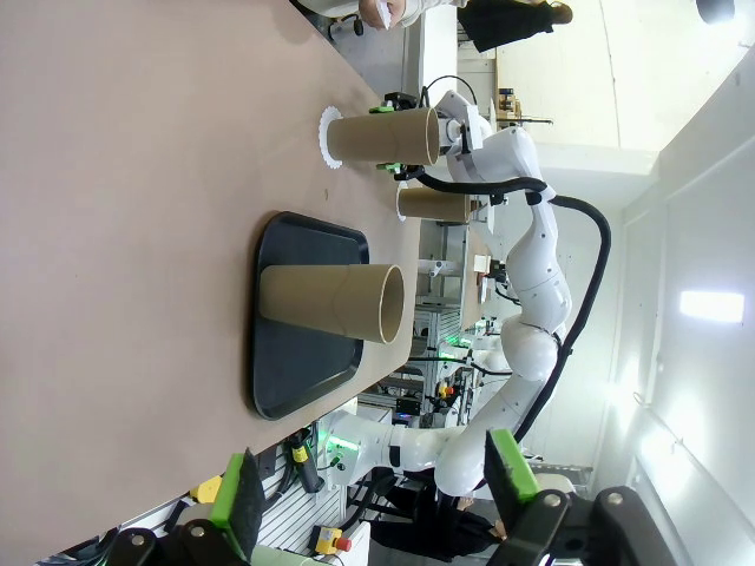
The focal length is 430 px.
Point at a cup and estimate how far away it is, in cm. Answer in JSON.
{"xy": [355, 301], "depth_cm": 42.7}
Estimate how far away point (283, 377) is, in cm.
55.9
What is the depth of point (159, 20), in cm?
29.0
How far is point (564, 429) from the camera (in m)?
4.222
